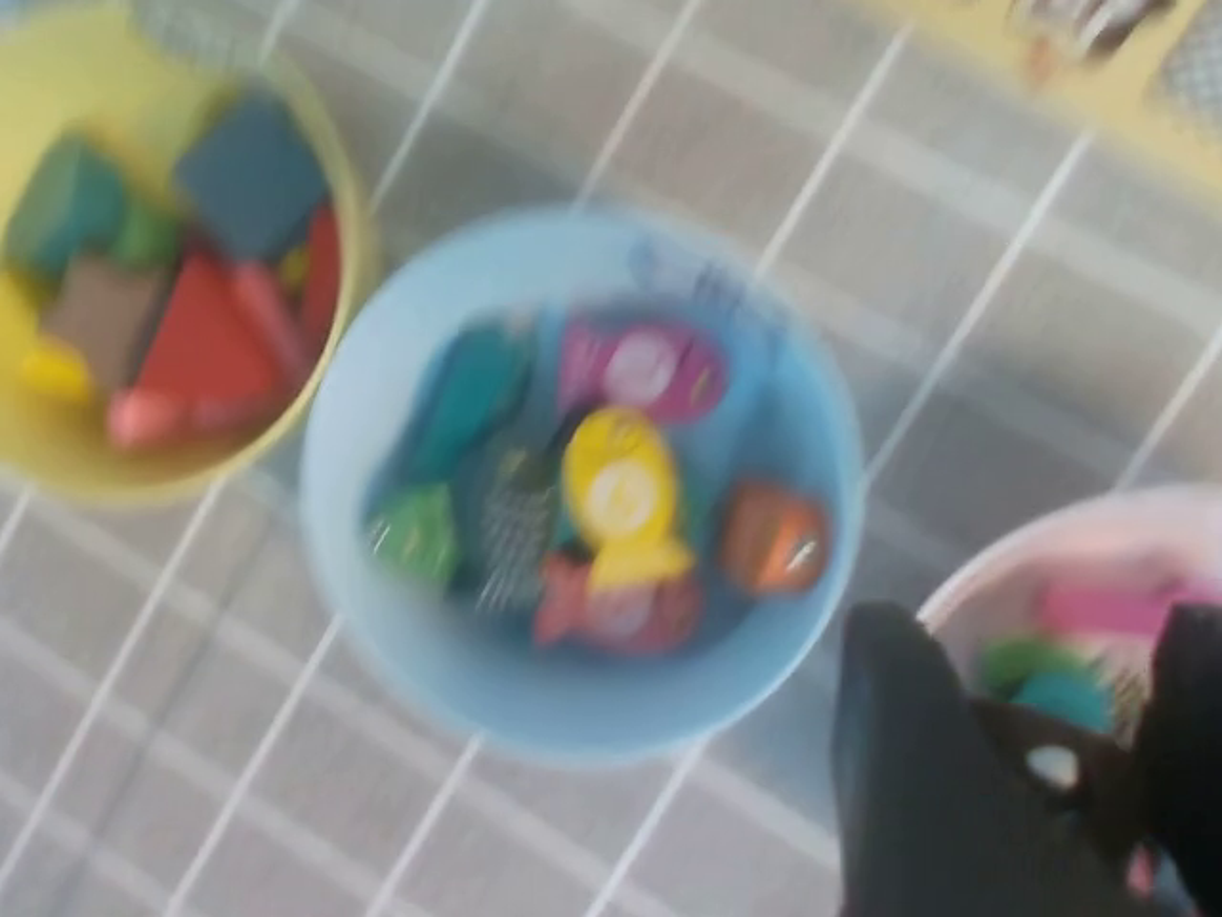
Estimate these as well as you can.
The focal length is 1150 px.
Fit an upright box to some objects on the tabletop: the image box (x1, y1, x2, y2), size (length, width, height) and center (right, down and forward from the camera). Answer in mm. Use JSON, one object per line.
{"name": "blue bowl", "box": [302, 208, 861, 764], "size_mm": [120, 117, 46], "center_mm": [-4, 7, 269]}

